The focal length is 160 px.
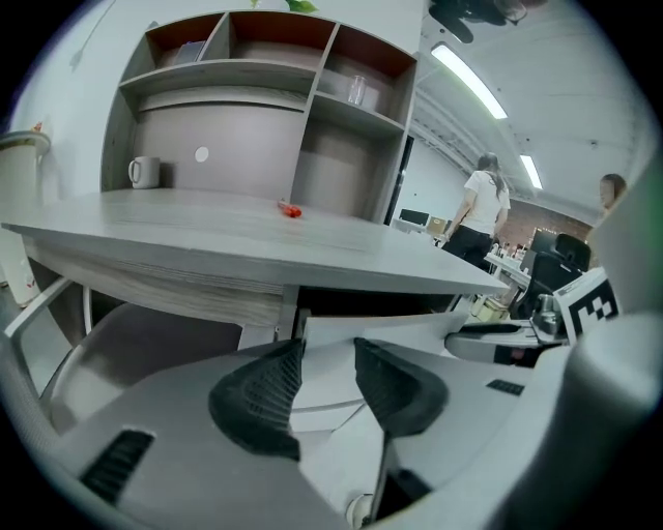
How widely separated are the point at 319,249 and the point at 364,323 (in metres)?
0.060

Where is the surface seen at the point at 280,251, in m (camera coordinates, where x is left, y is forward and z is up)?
(0.023, 0.069, 0.006)

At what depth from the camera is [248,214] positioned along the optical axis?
0.132 m

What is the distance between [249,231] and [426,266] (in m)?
0.127

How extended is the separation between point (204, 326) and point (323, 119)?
2.146ft

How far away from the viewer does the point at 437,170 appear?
3.032 meters

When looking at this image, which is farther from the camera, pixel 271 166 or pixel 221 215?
pixel 271 166

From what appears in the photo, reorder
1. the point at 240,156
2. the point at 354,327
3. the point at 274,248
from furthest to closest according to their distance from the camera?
the point at 240,156
the point at 354,327
the point at 274,248

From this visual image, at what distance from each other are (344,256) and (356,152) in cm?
49.3

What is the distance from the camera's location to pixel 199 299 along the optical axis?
10.0cm

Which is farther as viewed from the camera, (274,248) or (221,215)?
(221,215)

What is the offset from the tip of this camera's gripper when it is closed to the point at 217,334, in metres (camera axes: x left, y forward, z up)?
(0.294, 0.212, -0.124)

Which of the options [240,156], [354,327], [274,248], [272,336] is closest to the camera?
[274,248]

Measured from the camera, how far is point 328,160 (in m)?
0.422

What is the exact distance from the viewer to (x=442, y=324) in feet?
0.412

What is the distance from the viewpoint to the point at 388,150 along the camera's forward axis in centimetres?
37.8

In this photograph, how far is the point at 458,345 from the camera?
0.126m

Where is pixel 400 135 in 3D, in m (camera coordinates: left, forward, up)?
(-0.186, 0.328, 0.349)

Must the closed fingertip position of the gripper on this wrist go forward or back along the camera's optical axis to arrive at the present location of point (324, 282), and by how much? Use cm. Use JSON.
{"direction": "back", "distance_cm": 4.1}

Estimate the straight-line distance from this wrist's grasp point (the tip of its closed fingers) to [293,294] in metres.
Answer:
0.048

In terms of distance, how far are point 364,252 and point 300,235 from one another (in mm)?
44

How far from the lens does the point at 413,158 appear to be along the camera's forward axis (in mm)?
2858

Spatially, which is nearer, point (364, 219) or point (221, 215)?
point (221, 215)

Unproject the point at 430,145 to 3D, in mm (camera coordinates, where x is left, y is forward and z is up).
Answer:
(-2246, 2666, 2702)

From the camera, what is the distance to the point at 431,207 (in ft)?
11.252

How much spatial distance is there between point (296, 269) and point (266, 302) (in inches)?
2.73

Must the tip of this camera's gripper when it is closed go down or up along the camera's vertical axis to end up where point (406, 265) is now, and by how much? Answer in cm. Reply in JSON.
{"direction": "up", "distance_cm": 5.3}
